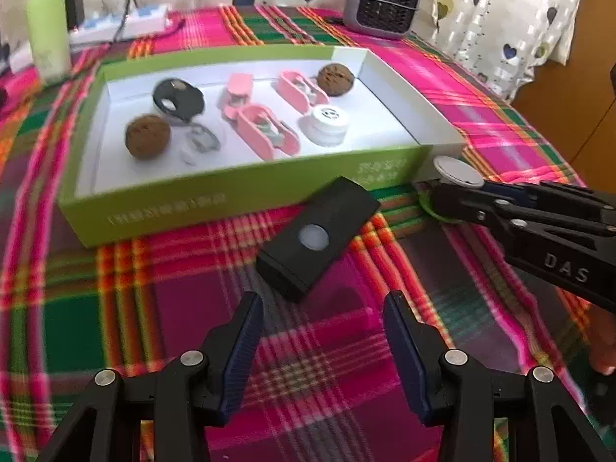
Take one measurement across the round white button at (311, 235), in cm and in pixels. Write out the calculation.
Real size ≈ 1.3 cm
Endpoints: (303, 227), (324, 248)
Apparent size = √((324 - 303)² + (248 - 227)²) = 30 px
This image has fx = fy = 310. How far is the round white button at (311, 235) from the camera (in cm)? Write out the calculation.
Depth = focal length · real size / apparent size = 310 · 1.3 / 30 = 13.4 cm
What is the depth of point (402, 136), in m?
0.234
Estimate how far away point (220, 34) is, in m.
0.316
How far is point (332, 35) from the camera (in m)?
0.377
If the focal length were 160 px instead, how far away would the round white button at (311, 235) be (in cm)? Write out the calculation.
Depth = focal length · real size / apparent size = 160 · 1.3 / 30 = 6.9 cm
